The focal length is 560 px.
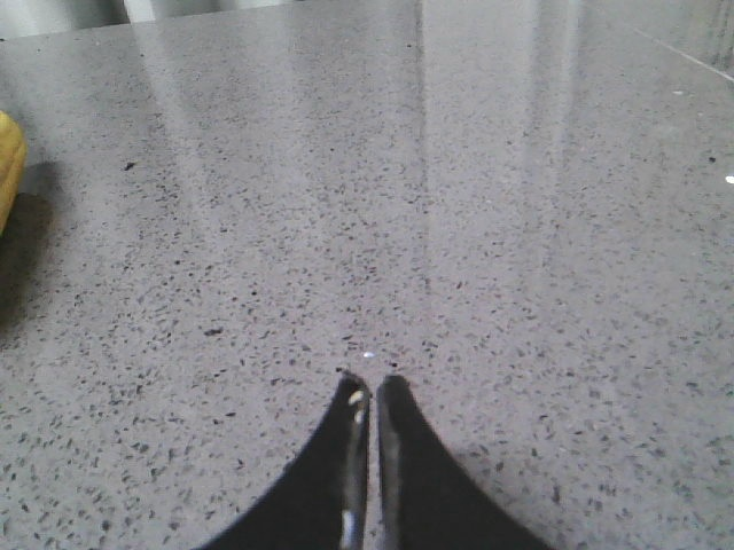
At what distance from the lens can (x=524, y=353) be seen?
0.595ft

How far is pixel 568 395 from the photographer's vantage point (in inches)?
6.57

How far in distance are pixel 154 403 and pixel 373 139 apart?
7.77 inches

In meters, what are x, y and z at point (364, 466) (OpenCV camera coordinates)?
(-0.001, 0.030, 0.084)

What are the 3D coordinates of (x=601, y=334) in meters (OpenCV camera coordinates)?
(0.076, 0.023, 0.186)

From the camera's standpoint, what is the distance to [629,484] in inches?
5.65

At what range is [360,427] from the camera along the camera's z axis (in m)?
0.090

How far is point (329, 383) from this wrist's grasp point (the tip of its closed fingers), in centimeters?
6.2

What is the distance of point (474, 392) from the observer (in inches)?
6.71

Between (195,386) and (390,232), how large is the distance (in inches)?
4.11

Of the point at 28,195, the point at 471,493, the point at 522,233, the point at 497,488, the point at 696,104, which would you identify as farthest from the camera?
the point at 696,104

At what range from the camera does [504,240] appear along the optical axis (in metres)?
0.232

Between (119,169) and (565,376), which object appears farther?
(119,169)

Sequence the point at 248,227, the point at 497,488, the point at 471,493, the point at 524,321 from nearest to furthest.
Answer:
1. the point at 471,493
2. the point at 497,488
3. the point at 524,321
4. the point at 248,227

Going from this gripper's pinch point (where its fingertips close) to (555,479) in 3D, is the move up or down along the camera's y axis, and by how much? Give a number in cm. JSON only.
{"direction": "down", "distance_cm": 2.4}

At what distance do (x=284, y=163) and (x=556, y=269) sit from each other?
0.159 meters

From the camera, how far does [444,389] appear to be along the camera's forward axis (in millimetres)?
172

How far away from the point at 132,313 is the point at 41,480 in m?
0.069

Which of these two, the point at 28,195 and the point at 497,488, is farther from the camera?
the point at 28,195

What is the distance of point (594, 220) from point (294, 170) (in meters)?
0.151

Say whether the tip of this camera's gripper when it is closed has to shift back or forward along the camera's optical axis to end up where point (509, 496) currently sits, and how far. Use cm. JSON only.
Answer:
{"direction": "forward", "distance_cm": 2.6}

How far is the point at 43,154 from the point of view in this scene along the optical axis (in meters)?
0.339

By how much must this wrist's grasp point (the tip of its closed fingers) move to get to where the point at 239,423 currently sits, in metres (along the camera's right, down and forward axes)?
(-0.040, 0.016, 0.051)

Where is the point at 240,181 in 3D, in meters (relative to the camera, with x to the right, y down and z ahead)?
(-0.068, -0.042, 0.292)

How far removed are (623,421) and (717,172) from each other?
0.161 m

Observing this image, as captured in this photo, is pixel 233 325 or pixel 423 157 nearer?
pixel 233 325

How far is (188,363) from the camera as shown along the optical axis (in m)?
0.189
